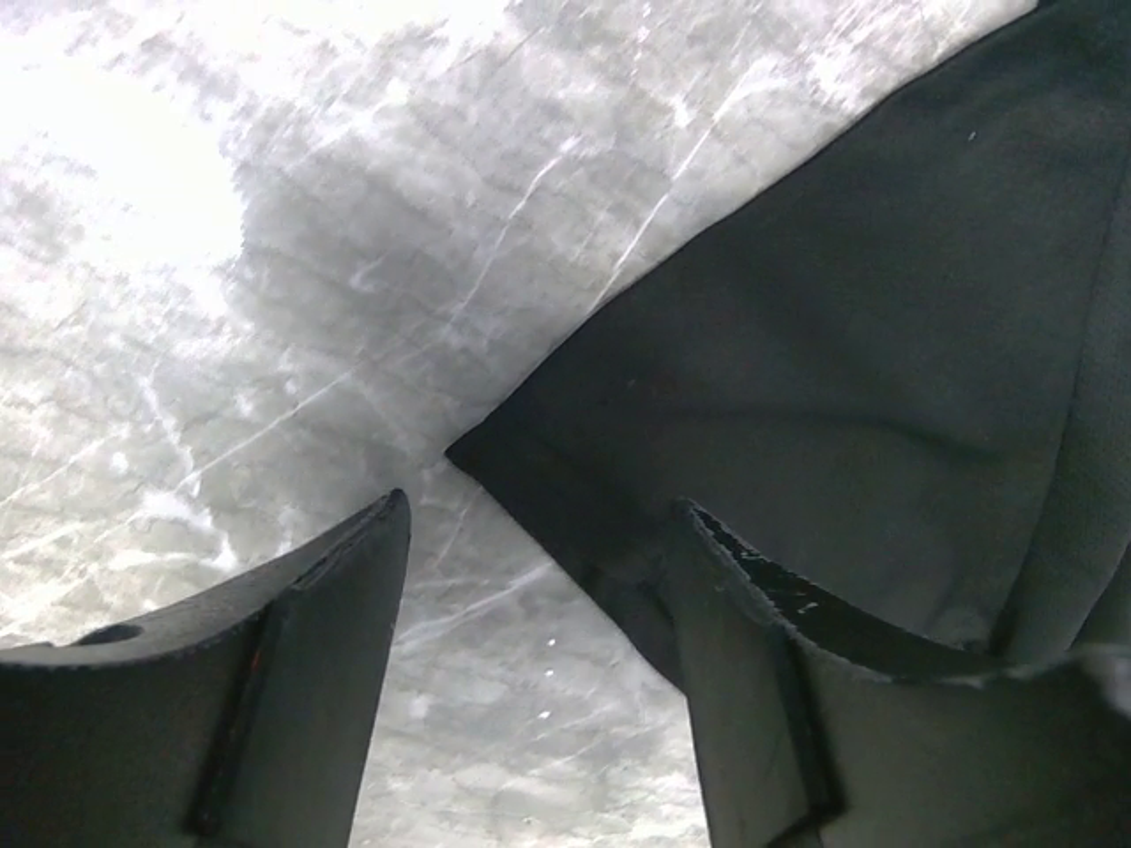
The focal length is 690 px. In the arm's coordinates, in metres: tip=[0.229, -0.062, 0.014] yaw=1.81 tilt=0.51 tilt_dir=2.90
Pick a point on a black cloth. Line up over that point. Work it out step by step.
Black cloth: pixel (873, 366)
Where the gripper would land: (528, 491)
Error right in the image ~ 0.081 m
Error up in the image ~ 0.024 m
Image right, in the arm's axes = (cos(yaw), sin(yaw)) = (cos(1.81), sin(1.81)) = (-0.237, 0.972)
Image up, in the arm's axes = (-sin(yaw), cos(yaw)) = (-0.972, -0.237)
Move = error right * image right + error up * image up = 0.081 * (-0.237, 0.972) + 0.024 * (-0.972, -0.237) = (-0.043, 0.073) m
New position = tip + move = (0.229, -0.062) + (-0.043, 0.073) = (0.186, 0.011) m
Length of the move = sqrt((-0.043)**2 + 0.073**2) = 0.085 m
Lined up to begin with (within 0.02 m)? 0.085 >= 0.02, so no
